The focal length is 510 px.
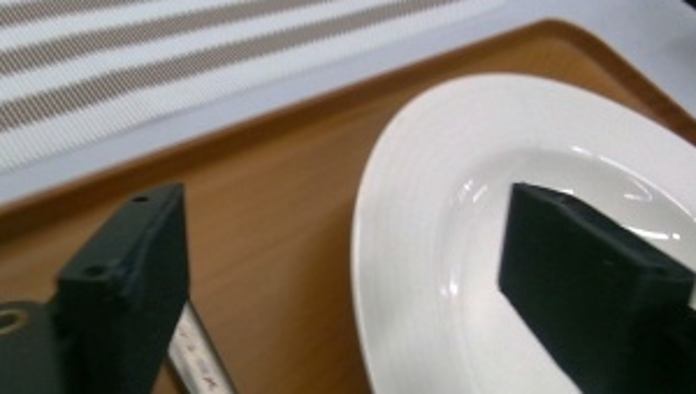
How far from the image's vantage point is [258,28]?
0.745 feet

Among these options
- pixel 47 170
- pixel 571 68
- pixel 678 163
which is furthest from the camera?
pixel 571 68

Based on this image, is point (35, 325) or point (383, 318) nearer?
point (35, 325)

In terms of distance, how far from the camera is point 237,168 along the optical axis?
0.563ft

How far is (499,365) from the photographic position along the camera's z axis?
0.171 meters

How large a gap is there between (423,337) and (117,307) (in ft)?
0.282

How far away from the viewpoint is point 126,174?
14.3cm

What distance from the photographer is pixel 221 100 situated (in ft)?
0.632

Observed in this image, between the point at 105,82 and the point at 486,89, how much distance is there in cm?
14.3

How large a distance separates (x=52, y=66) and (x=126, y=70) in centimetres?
2.5

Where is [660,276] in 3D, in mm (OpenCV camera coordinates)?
(43, 11, 74)

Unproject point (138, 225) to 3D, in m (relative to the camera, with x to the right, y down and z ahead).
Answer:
(-0.034, 0.005, 0.077)

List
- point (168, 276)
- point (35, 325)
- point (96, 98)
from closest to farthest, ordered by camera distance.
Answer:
point (35, 325) < point (168, 276) < point (96, 98)

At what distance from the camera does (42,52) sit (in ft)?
0.561

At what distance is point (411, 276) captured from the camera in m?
0.140

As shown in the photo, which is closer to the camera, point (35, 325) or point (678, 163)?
point (35, 325)

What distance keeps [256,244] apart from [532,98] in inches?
5.22

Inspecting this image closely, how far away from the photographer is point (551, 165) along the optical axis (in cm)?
21.7

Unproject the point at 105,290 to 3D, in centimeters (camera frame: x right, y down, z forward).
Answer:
(-3.1, 1.2, 6.2)

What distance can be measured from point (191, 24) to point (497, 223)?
15.1 cm

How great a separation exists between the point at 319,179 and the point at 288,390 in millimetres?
76

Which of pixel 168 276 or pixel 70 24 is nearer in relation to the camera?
pixel 168 276

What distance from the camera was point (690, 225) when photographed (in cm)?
23.9
